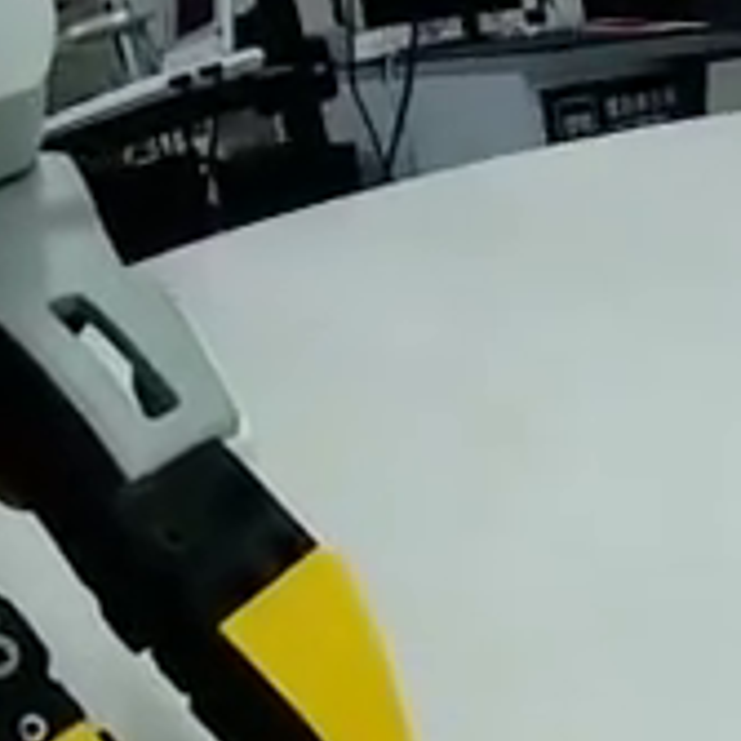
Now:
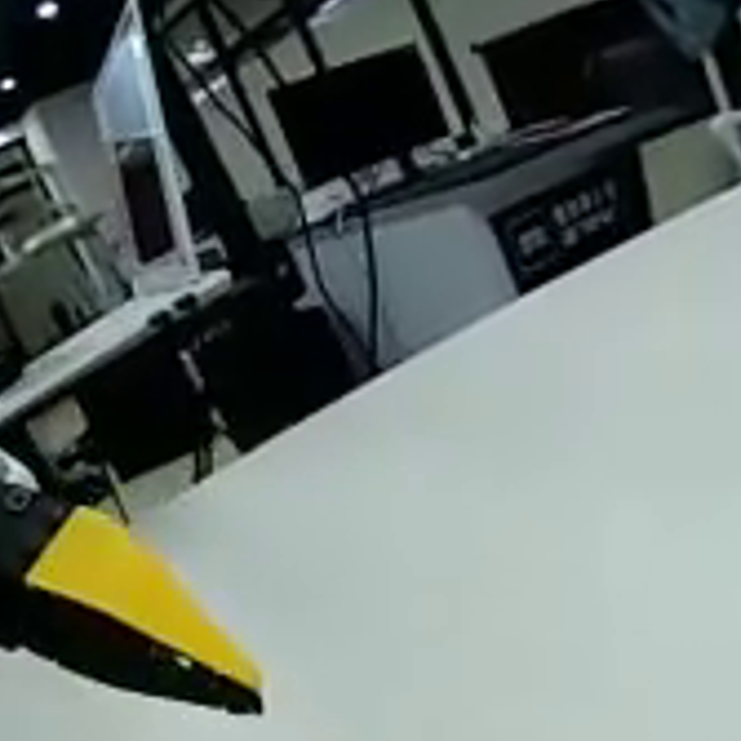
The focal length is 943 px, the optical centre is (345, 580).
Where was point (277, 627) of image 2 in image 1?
[241, 383]
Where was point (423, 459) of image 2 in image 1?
[431, 261]
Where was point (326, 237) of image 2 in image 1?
[372, 76]
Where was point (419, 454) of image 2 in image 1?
[428, 256]
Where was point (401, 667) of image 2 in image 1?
[365, 436]
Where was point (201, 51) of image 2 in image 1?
out of view
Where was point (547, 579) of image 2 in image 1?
[542, 382]
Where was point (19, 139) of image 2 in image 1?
out of view
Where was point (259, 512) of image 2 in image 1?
[248, 283]
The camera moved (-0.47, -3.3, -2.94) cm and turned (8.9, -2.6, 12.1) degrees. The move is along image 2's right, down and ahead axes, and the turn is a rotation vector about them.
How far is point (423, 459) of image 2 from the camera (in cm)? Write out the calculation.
Same point in image 1: (431, 261)
Lens distortion: too large to triangulate
Estimated depth ≈ 52.1 cm
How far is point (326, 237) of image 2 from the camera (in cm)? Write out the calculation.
Same point in image 1: (372, 76)
Lens distortion: too large to triangulate
Estimated depth ≈ 239.4 cm
